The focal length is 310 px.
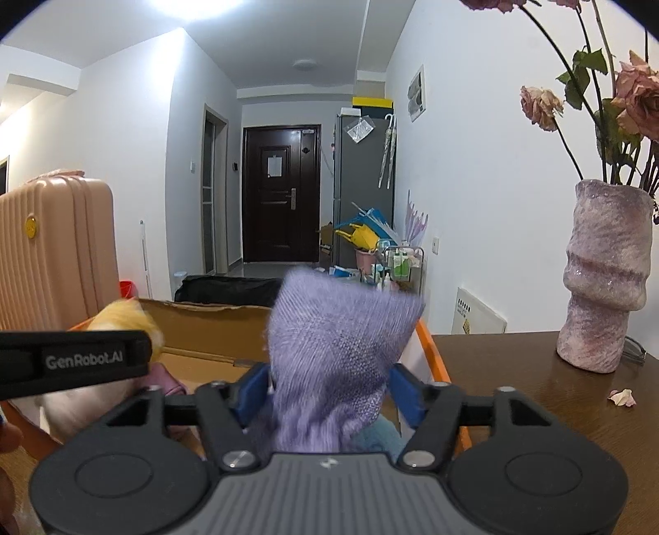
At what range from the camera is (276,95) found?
3642mm

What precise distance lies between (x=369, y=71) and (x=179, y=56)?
2.083 m

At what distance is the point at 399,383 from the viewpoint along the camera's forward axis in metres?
0.112

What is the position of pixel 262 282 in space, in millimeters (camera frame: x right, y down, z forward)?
(-244, -51, 1092)

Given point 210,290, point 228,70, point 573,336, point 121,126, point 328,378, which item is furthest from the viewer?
point 228,70

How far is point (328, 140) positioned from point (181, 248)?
2.640 m

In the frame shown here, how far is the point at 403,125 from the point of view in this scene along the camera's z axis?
2.180 meters

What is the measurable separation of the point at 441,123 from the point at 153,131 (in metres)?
2.269

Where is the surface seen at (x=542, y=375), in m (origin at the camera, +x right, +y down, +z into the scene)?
(0.253, 0.094, 0.293)

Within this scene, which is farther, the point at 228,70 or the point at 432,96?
the point at 228,70

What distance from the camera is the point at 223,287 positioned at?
3.666ft

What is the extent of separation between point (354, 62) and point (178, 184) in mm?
2425

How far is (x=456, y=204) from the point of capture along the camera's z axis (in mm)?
1294

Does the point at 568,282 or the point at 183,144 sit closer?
the point at 568,282

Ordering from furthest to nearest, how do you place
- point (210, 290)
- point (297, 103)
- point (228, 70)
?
1. point (297, 103)
2. point (228, 70)
3. point (210, 290)

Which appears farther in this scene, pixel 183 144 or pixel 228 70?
pixel 228 70

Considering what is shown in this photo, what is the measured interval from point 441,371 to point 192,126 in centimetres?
325.6

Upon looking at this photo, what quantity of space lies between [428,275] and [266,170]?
11.007 feet

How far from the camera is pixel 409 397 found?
0.100 m

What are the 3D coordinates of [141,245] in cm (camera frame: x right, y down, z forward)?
(-167.9, -46.2, 232.3)

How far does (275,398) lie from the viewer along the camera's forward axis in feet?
0.379

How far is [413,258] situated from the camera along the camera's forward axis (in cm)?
176.4

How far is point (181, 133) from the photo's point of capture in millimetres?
2315
